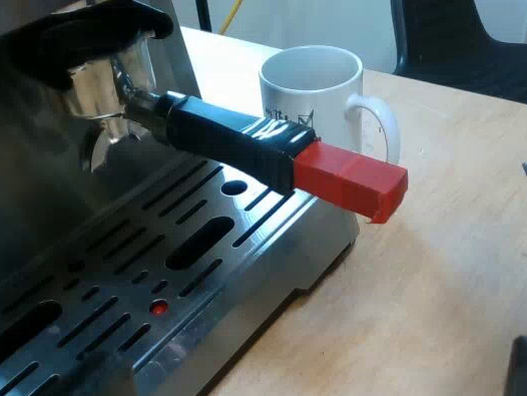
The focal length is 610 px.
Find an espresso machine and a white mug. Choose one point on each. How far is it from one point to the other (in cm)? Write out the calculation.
Espresso machine: pixel (131, 247), depth: about 38.1 cm
White mug: pixel (301, 94), depth: about 44.5 cm
Difference across the image: about 15.4 cm
Depth difference = 44.5 - 38.1 = 6.4 cm
Distance = sqrt(difference across the image^2 + depth difference^2) = sqrt(15.4^2 + 6.4^2) = 16.7 cm
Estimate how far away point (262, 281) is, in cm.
36.3
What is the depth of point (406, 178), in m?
0.251
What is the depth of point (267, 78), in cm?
48.5
